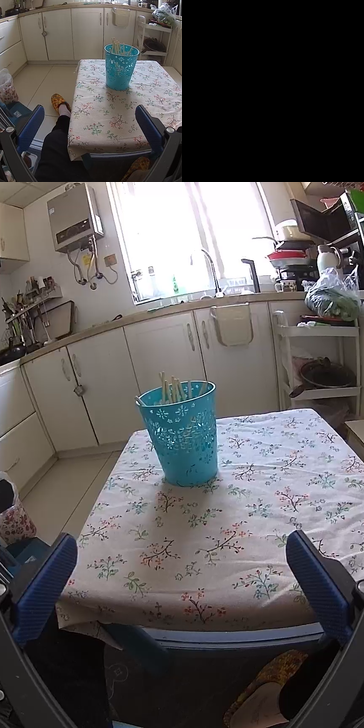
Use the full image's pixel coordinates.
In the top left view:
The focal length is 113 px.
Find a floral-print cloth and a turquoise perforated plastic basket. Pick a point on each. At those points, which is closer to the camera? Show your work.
Floral-print cloth: pixel (126, 120), depth ≈ 32.1 cm
Turquoise perforated plastic basket: pixel (121, 69), depth ≈ 38.5 cm
Depths: 32.1 < 38.5
Answer: floral-print cloth
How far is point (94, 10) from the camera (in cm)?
109.9
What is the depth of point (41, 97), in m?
1.002
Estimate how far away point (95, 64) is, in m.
0.622
